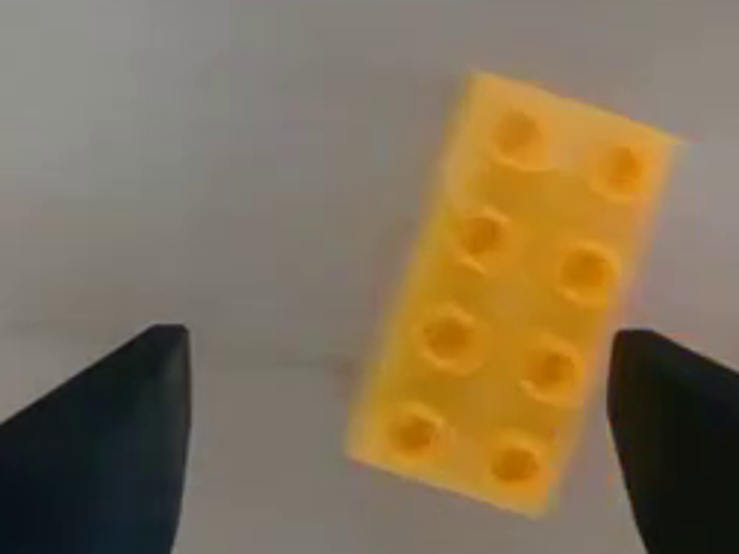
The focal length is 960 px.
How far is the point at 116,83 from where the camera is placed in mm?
162

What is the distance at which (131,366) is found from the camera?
0.089 meters

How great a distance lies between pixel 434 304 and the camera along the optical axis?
0.150 meters

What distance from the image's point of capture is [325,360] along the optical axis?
6.81 inches

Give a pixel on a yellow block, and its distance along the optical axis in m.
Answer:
(516, 328), 0.151 m

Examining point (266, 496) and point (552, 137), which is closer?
point (552, 137)

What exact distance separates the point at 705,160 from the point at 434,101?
4.9 cm

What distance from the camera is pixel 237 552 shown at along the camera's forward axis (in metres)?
0.179

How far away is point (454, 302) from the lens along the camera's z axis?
0.150 meters

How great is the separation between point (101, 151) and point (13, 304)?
0.106ft

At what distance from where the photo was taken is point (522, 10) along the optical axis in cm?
16.3

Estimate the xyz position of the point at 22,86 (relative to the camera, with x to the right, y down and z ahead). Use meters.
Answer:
(-0.061, -0.033, 0.162)

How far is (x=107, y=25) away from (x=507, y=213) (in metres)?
0.076

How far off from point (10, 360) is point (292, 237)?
56 mm

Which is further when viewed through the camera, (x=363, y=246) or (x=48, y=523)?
(x=363, y=246)

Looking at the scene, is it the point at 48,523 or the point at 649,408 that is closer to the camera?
the point at 48,523

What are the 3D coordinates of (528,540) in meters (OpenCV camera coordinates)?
(0.029, 0.048, 0.181)

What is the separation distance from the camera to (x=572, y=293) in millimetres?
149
